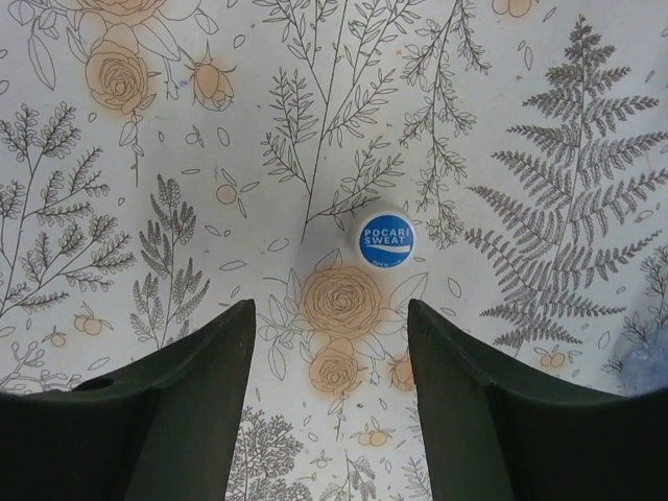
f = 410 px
Prompt: Camera distance of the spot at pixel <500, 262>?
A: 20.5 centimetres B: 11.0 centimetres C: 38.3 centimetres
Response: A

Prompt: Give me the depth of the spot at pixel <547, 31>.
A: 17.3 centimetres B: 31.7 centimetres C: 58.1 centimetres
Response: A

Prompt: how far away is the spot at pixel <414, 294> from the camera in this shot
A: 20.9 centimetres B: 14.5 centimetres C: 29.9 centimetres
Response: A

Prompt: what is distance between the spot at pixel <222, 57> and the spot at pixel <547, 31>
A: 27.2 centimetres B: 7.0 centimetres C: 13.8 centimetres D: 3.6 centimetres
Response: C

Prompt: distance from camera to the spot at pixel <467, 264>?
A: 20.5 centimetres B: 10.2 centimetres C: 40.9 centimetres D: 81.8 centimetres
Response: A

Prompt: Depth estimate for the spot at pixel <493, 30>, please.
A: 17.2 centimetres B: 8.1 centimetres C: 36.5 centimetres
Response: A

Prompt: From where this photo was taken, how far away is the spot at pixel <222, 57>?
A: 17.1 centimetres B: 34.0 centimetres C: 24.1 centimetres D: 12.2 centimetres
Response: A

